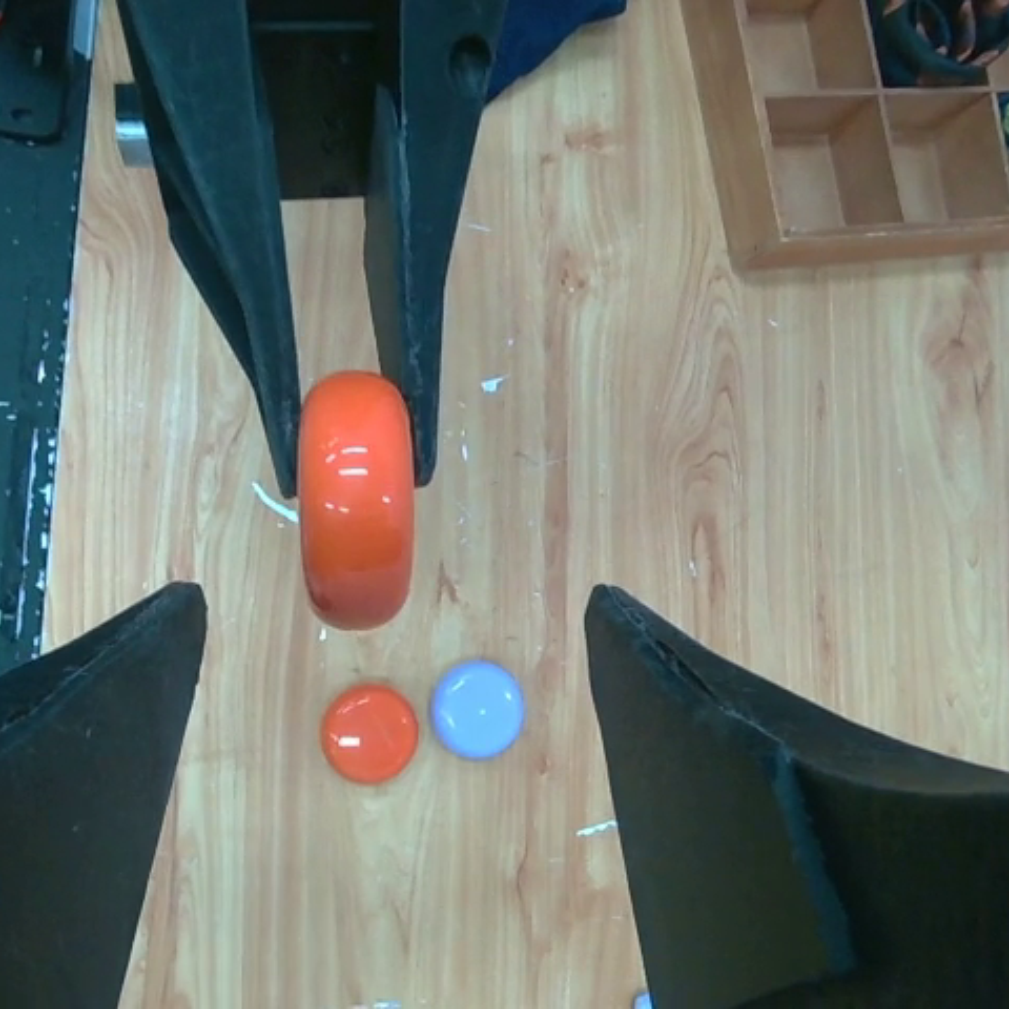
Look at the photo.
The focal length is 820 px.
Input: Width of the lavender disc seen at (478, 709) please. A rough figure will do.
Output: 5 centimeters
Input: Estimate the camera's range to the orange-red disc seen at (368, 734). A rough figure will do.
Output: 41 centimeters
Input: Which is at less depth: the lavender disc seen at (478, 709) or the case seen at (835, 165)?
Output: the lavender disc
